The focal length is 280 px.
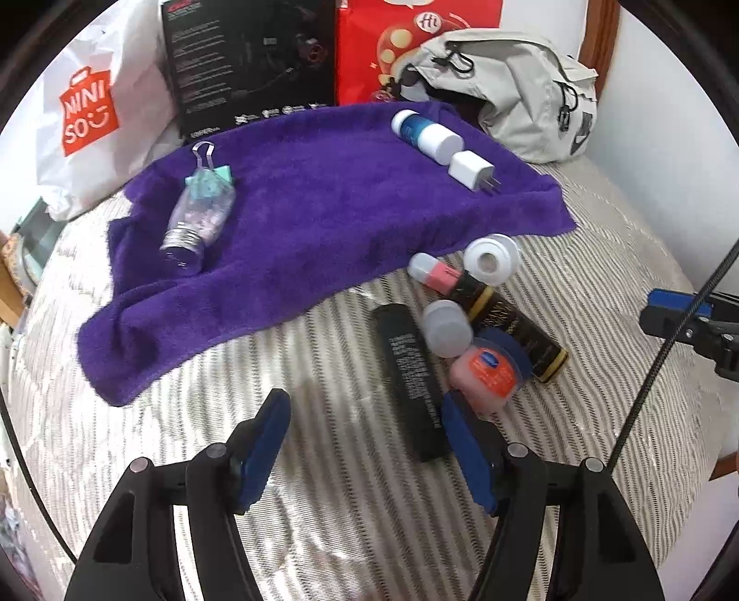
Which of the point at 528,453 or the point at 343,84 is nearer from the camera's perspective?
the point at 528,453

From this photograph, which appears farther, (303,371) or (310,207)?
(310,207)

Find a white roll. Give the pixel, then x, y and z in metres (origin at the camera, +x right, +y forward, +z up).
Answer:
(492, 252), at (0.070, 0.142, 0.038)

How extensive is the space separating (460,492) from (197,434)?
0.423 feet

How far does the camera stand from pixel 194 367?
0.438 ft

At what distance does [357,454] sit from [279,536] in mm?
54

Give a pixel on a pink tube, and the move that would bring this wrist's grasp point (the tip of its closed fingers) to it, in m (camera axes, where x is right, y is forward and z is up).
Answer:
(437, 273), offset (0.041, 0.026, 0.062)

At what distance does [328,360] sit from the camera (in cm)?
14.0

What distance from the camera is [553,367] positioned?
126 mm

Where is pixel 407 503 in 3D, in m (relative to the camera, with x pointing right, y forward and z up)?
(0.018, 0.105, -0.079)

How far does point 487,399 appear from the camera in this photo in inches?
4.55

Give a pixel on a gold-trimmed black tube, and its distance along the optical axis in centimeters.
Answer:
(513,328), 13.3 centimeters

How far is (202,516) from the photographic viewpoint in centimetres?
4.7

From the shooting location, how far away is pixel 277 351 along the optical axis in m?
0.141

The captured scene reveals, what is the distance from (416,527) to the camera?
98mm

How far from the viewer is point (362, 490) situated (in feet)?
0.354

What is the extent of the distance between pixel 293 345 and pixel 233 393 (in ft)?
0.131

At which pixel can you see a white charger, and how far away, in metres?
[471,170], 0.200 metres

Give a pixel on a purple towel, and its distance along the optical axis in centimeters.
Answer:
(324, 208), 19.2 centimeters

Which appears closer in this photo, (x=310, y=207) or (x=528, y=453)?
(x=528, y=453)

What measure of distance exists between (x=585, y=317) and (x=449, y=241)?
116mm

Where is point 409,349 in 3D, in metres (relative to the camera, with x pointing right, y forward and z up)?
(0.021, 0.132, -0.013)

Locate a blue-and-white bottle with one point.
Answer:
(425, 132)
